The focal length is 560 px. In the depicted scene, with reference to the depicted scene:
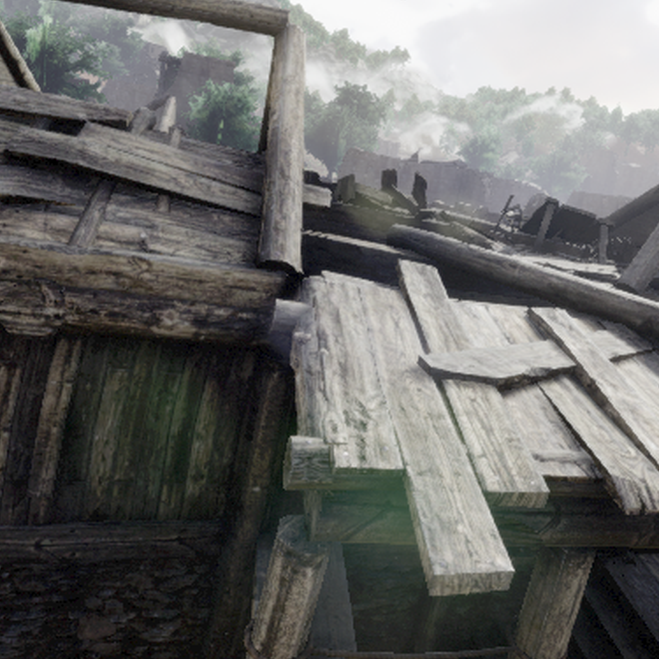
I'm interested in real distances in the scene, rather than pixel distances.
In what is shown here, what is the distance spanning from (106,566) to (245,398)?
2.36m

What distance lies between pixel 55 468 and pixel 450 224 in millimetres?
10008

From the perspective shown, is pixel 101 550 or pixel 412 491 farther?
pixel 101 550

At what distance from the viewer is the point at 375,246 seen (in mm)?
8482

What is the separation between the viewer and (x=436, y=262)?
337 inches

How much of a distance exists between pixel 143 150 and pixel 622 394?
227 inches

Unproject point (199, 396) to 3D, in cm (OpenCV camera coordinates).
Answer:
(-132, 66, 617)

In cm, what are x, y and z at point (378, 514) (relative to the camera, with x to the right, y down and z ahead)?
(38, 130, 418)

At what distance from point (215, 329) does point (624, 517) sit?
405 centimetres

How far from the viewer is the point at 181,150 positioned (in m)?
6.91

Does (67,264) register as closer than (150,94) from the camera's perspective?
Yes

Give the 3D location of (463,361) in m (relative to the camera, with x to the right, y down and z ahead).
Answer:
(1.20, 0.26, 4.93)

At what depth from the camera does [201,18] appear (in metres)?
8.59

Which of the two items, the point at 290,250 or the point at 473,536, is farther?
the point at 290,250

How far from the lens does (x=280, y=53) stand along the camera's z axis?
8.24 m

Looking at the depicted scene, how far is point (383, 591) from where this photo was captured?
24.0 ft

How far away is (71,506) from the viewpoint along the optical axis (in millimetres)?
6359

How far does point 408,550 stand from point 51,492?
397 cm

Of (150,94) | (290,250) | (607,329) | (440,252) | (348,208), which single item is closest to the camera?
(290,250)

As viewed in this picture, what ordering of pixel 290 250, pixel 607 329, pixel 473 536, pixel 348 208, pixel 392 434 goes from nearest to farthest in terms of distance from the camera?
pixel 473 536 < pixel 392 434 < pixel 290 250 < pixel 607 329 < pixel 348 208

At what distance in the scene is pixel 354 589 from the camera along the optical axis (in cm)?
722

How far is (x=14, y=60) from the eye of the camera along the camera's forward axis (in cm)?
997

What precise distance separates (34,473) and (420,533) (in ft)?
14.1
